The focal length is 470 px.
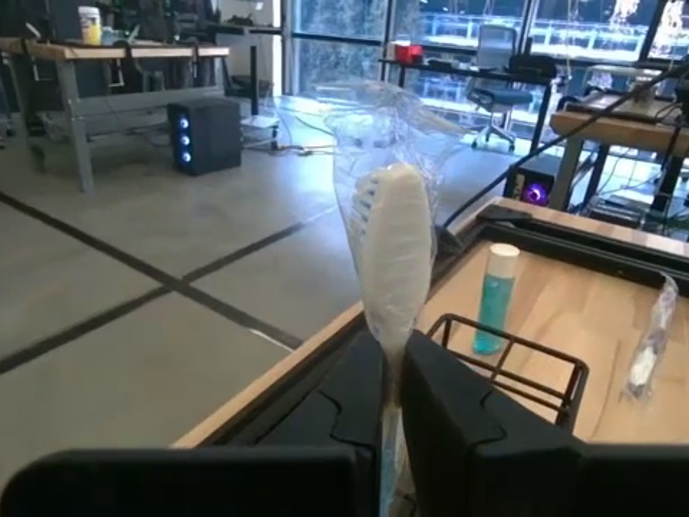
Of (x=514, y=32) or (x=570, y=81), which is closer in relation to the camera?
(x=570, y=81)

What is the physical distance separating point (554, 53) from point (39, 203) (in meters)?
4.004

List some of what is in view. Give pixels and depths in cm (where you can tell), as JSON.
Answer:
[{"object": "small blue-green bottle", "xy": [498, 295], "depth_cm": 36.5}, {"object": "clear wrapper", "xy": [391, 244]}]

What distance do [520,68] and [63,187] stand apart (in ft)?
11.398

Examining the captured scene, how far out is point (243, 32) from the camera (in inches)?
150.83

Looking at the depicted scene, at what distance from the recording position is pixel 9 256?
7.505 ft

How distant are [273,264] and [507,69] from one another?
2.692 m

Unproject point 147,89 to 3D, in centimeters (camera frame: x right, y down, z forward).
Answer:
(-151.8, -129.7, 358.4)

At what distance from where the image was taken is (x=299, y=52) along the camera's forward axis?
17.737ft

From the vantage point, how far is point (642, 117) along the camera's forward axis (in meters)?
1.593

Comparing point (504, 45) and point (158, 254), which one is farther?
point (504, 45)

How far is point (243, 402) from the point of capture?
300 mm

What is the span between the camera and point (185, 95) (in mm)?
3625

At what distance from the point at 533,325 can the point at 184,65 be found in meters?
3.906

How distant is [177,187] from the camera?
3.285 m

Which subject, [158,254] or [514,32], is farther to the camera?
[514,32]

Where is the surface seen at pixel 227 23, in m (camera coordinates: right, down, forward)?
(-0.961, -1.928, 3.825)

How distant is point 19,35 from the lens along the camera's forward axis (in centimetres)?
306.6
